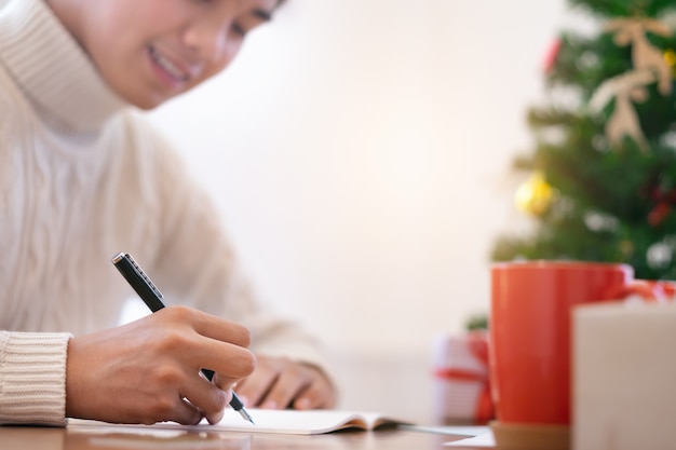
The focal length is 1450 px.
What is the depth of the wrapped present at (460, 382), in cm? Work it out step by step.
Opposite edges: (460, 334), (469, 422)
Actual size ≈ 9.4 cm
Size in the image = √((469 − 460)² + (422 − 334)²) = 88 px
Distance = focal length × actual size / size in the image = 1450 × 9.4 / 88 = 154.9 cm
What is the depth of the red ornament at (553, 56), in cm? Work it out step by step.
Opposite edges: (560, 37), (545, 73)
Actual size ≈ 5.8 cm
Size in the image = √((560 − 545)² + (73 − 37)²) = 39 px
Distance = focal length × actual size / size in the image = 1450 × 5.8 / 39 = 215.6 cm
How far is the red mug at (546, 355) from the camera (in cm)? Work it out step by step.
Opposite edges: (563, 262), (563, 449)
Actual size ≈ 12.0 cm
Size in the image = 449 − 262 = 187 px
Distance = focal length × actual size / size in the image = 1450 × 12.0 / 187 = 93.0 cm
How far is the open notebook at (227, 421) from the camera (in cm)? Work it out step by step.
Opposite edges: (67, 419), (388, 425)
Actual size ≈ 23.9 cm
Size in the image = √((388 − 67)² + (425 − 419)²) = 321 px
Distance = focal length × actual size / size in the image = 1450 × 23.9 / 321 = 108.0 cm
